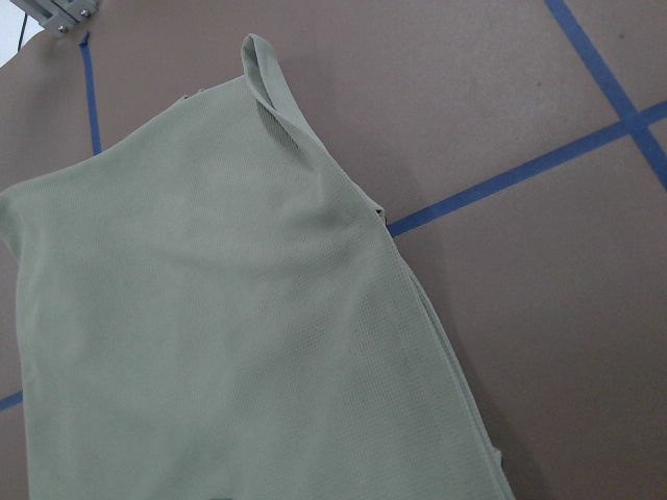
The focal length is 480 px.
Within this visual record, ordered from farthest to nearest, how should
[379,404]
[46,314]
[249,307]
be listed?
[46,314] > [249,307] > [379,404]

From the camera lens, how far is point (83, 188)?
0.458 m

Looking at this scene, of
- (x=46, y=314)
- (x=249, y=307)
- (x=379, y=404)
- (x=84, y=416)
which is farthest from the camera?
(x=46, y=314)

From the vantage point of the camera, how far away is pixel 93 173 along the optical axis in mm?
458

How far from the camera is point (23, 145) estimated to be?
0.516 meters

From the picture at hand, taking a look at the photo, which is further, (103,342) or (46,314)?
(46,314)

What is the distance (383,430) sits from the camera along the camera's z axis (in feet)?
0.947

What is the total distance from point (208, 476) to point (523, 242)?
25.4 centimetres

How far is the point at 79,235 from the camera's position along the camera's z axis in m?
0.443

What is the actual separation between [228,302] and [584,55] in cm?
29.2

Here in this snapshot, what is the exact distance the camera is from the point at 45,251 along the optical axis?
45.4cm

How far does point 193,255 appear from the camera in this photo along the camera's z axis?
1.261 feet

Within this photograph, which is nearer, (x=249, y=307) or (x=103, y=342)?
(x=249, y=307)

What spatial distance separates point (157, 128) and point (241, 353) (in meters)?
0.232

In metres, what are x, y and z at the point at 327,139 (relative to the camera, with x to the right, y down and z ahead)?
(-0.005, -0.083, 0.365)

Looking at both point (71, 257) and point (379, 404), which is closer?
point (379, 404)

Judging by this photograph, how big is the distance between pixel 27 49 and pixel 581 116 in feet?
1.965

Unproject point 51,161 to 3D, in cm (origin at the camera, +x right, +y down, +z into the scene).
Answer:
(-28.8, -8.8, 49.0)

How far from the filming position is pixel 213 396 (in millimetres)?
335

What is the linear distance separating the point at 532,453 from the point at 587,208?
0.463 feet

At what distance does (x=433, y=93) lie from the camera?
1.118 feet

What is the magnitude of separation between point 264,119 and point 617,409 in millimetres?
313

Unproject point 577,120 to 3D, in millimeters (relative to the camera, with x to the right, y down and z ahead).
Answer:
(149, -79, 296)
